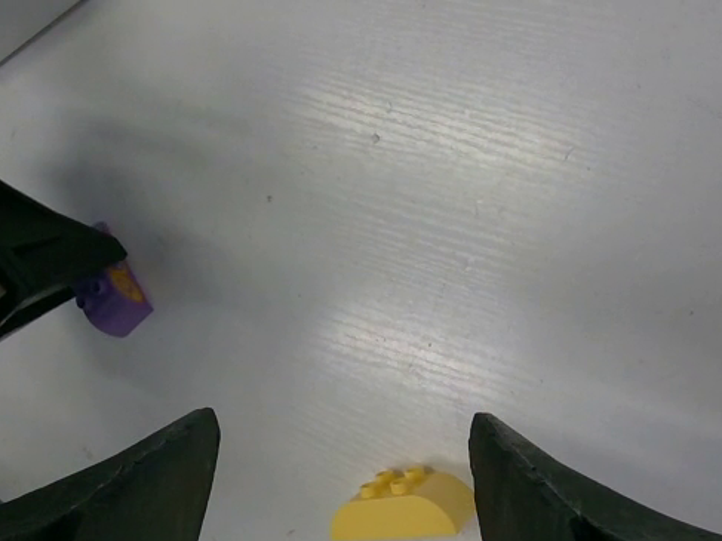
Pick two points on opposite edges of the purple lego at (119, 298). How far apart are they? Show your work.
True size ~ 3.4 cm
Edges: (87, 317), (140, 287)
Apparent size = sqrt((140 - 87)**2 + (317 - 287)**2) = 61 px
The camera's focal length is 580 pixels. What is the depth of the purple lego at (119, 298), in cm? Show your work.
Depth = focal length * true size / apparent size = 580 * 3.4 / 61 = 32.3 cm
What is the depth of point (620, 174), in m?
0.216
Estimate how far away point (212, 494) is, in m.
0.340
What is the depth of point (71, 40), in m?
0.330
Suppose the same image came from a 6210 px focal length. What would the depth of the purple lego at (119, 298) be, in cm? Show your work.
Depth = focal length * true size / apparent size = 6210 * 3.4 / 61 = 346.1 cm
